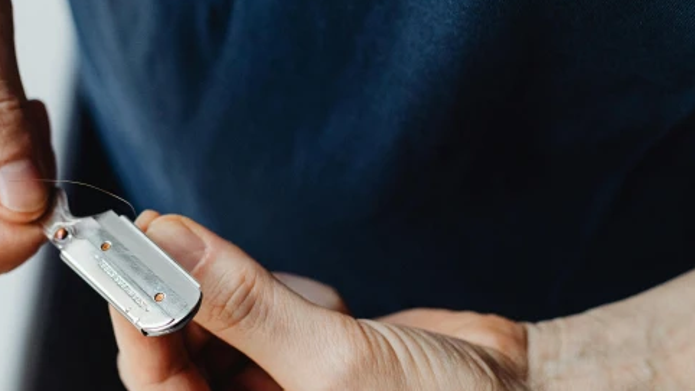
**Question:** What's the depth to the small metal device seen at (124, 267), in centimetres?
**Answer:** Roughly 32.7 cm from the viewpoint.

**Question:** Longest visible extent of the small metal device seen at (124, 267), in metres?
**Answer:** Maybe 0.049 m.

